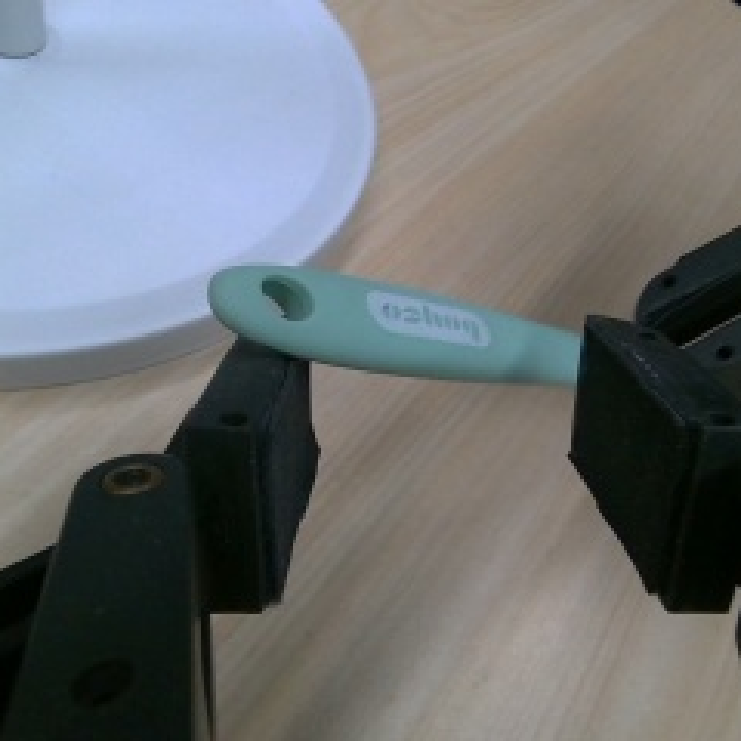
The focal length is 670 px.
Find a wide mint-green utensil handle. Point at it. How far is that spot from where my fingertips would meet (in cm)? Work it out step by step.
Where the fingertips would meet: at (458, 415), depth ≈ 11.4 cm
Wide mint-green utensil handle: at (341, 319), depth ≈ 9.3 cm
Forward = object depth − fingertip depth = 9.3 − 11.4 = -2.1 cm
Right of the fingertips ≈ -1.8 cm
Down from the fingertips ≈ -1.5 cm
Distance = √(forward² + right² + down²) = √((-2.1)² + (-1.8)² + (-1.5)²) = 3.1 cm
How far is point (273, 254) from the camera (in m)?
0.17
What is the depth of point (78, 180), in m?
0.17
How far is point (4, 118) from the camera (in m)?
0.17
